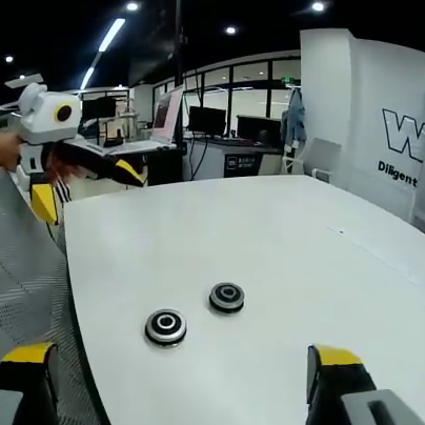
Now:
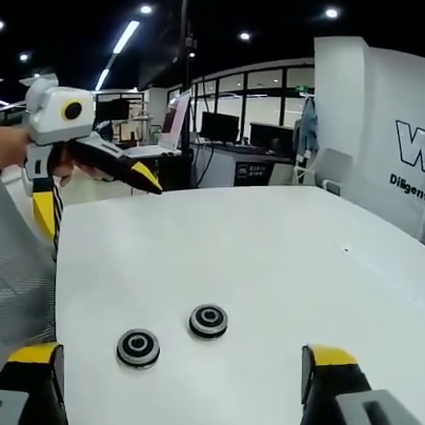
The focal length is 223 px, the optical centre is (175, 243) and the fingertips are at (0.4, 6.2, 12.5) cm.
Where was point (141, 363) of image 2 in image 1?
[170, 341]
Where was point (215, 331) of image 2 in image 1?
[233, 306]
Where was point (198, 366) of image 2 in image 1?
[219, 342]
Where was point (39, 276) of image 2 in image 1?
[47, 274]
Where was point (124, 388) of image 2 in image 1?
[154, 368]
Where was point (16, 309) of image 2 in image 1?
[29, 306]
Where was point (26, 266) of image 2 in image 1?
[36, 262]
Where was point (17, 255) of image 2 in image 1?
[26, 251]
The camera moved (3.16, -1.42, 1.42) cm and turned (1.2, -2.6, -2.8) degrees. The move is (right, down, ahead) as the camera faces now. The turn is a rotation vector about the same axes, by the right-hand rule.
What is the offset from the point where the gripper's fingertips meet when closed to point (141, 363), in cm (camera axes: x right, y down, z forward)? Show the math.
In image 1: (170, 341)
Lens distortion: too large to triangulate
Estimated depth ≈ 18.9 cm
Right of the camera ≈ -3.3 cm
Down from the camera ≈ 11.5 cm
From the fingertips = (right, down, depth) - fingertips = (-3.3, 11.5, 18.9) - (0.4, 6.2, 12.5) = (-3.7, 5.3, 6.4) cm
Between the fingers? no
